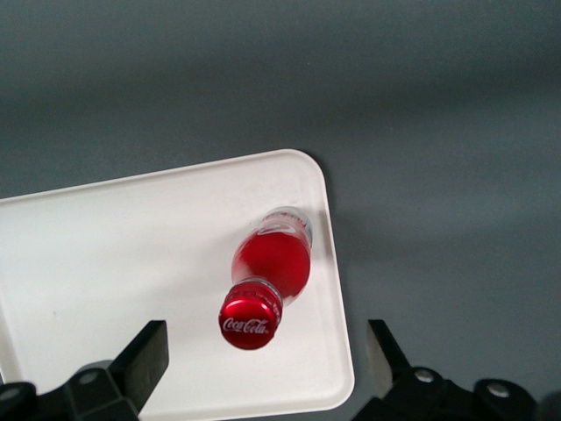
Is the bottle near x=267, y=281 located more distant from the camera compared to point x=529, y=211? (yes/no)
No

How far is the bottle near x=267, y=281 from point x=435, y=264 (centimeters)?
Roughly 21.4 cm

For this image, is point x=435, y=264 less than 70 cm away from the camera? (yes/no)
Yes

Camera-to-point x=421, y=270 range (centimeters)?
Roughly 33.2 cm

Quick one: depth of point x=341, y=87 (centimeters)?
Roughly 31.1 cm

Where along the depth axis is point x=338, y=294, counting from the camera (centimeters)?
Roughly 33.8 cm

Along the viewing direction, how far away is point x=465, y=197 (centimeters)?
Roughly 32.0 cm

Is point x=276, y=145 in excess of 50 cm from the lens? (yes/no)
No

